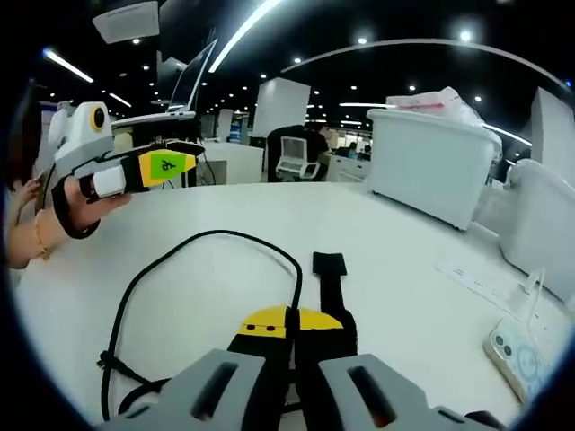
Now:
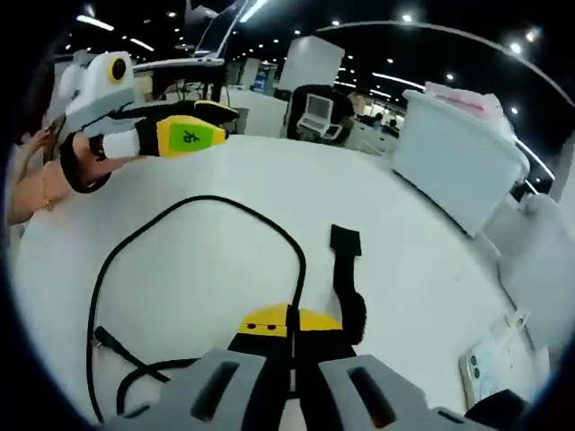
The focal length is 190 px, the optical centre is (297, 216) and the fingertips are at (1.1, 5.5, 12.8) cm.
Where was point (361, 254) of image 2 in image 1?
[346, 273]
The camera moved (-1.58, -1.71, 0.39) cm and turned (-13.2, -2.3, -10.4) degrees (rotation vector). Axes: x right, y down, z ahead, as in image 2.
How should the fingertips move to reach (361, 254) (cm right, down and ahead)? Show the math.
In image 1: (346, 273)
Lens distortion: small
Without the rotation = (346, 273) rotated by (13.2, 2.3, 10.4) degrees = (345, 236)
Disparity in y = 236 - 254 = -18 px
Pixels from centre = 236 - 216 = 20 px
Depth = (focal length · move down - pixels from centre · move ahead) / disparity = (190 · (-1.71) - 20 · 0.39) / (-18) = (-324.9 - 7.8) / (-18) = -332.7 / (-18) = 18.5 cm
Right of the camera ≈ 6.6 cm
Down from the camera ≈ 3.9 cm
From the fingertips = (right, down, depth) - fingertips = (6.6, 3.9, 18.5) - (1.1, 5.5, 12.8) = (5.5, -1.6, 5.7) cm
Between the fingers? no
